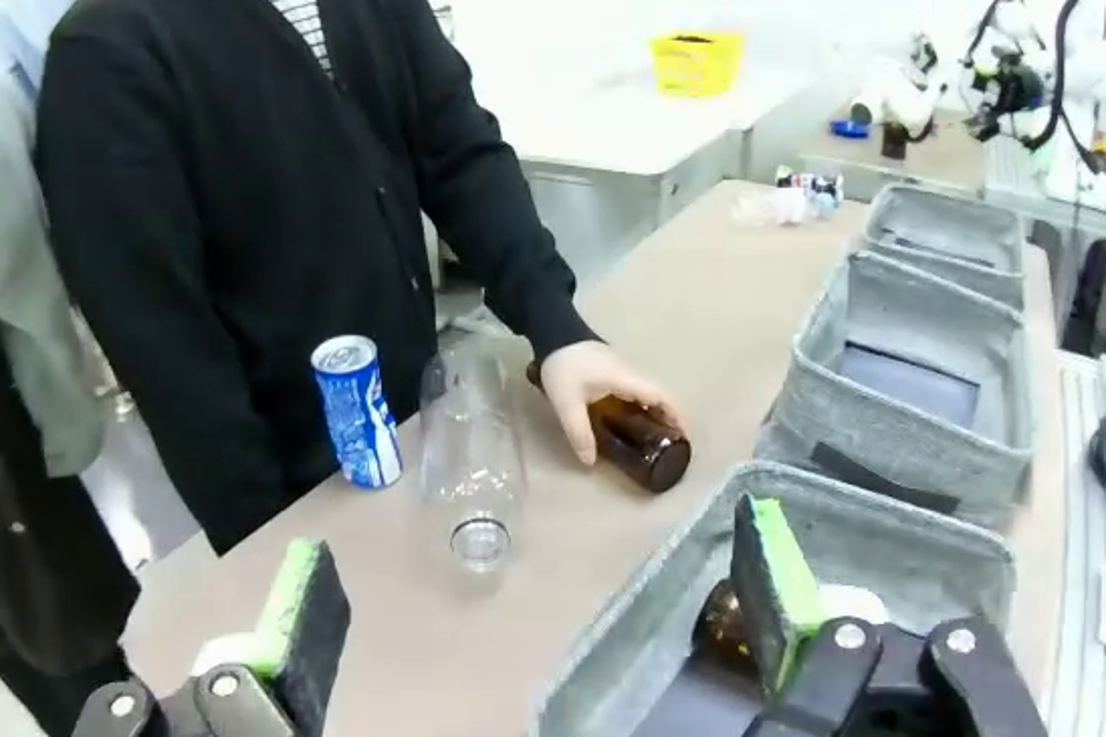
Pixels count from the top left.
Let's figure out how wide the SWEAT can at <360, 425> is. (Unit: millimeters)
49 millimeters.
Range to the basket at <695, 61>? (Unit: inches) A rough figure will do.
82 inches.
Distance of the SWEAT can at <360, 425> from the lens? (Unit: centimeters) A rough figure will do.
58 centimeters.
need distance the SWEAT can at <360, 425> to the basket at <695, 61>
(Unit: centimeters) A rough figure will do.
192 centimeters.
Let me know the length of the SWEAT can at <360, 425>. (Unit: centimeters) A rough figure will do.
13 centimeters.
